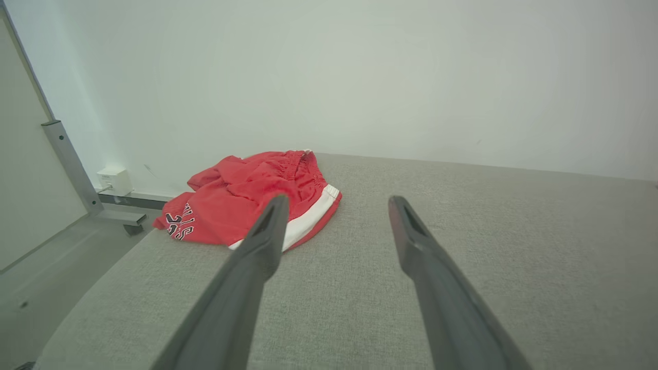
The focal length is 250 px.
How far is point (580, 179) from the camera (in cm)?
42.8
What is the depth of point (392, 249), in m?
0.273
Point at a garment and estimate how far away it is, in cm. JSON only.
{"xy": [247, 197], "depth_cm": 33.7}
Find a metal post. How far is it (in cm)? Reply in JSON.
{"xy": [69, 164], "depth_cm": 69.0}
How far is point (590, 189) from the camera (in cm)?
39.5
